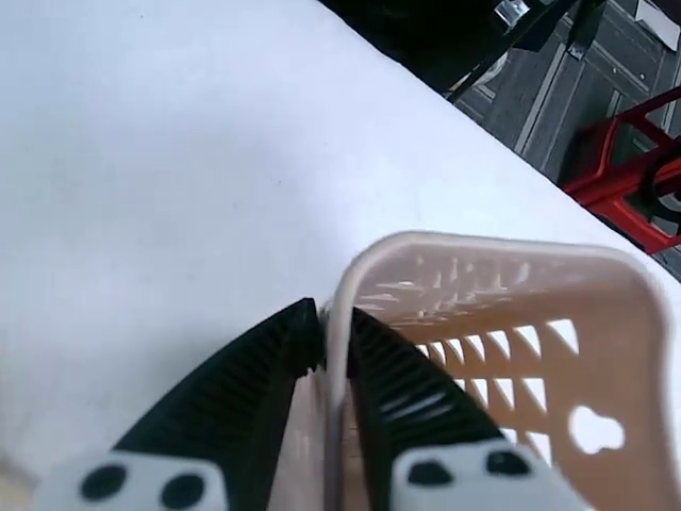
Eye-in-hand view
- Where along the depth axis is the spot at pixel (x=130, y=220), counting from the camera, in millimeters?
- The depth is 256 mm.
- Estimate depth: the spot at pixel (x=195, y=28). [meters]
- Its depth is about 0.296 m.
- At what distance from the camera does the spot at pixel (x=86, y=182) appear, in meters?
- Its depth is about 0.256 m.
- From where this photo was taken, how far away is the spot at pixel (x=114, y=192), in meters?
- It's about 0.259 m away.
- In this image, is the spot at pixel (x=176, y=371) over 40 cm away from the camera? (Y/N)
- N
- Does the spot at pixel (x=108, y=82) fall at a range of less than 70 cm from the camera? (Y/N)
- Y
